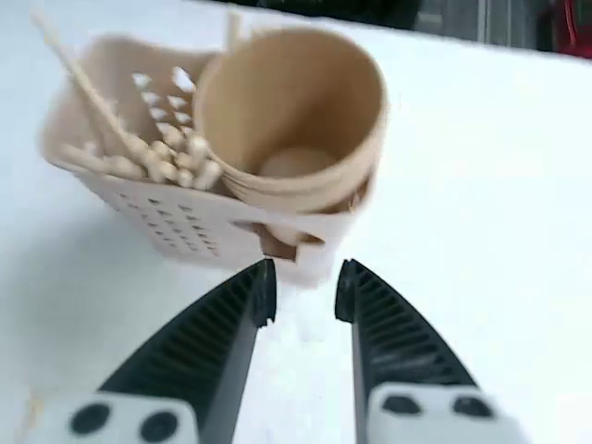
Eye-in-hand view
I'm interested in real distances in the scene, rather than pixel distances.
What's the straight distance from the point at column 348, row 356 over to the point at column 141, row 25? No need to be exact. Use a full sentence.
The point at column 348, row 356 and the point at column 141, row 25 are 38 cm apart.
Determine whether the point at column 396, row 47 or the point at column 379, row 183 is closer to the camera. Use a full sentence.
Of the point at column 396, row 47 and the point at column 379, row 183, the shallower in depth is the point at column 379, row 183.
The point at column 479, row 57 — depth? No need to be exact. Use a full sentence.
Relative to the camera, the point at column 479, row 57 sits at a depth of 42 cm.
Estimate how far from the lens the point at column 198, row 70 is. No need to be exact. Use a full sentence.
Measured from the camera, the point at column 198, row 70 is 21 cm away.
